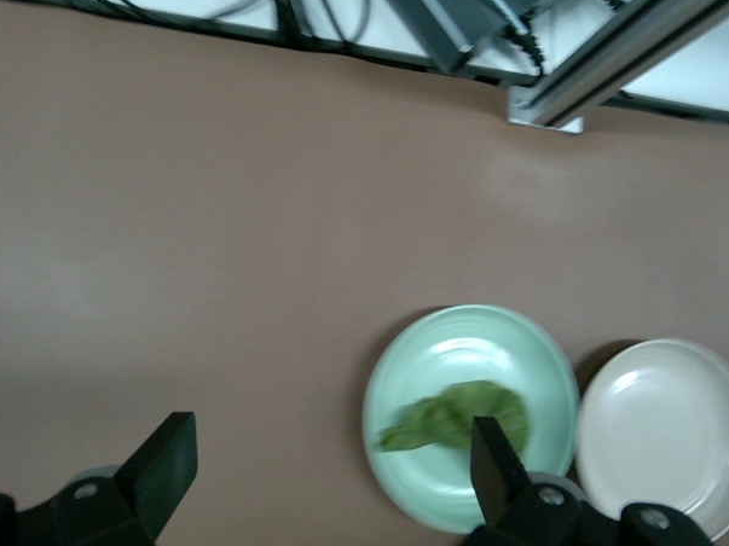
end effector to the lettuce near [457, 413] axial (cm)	24.9
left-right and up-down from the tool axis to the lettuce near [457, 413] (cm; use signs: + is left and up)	[-9.4, -9.7]
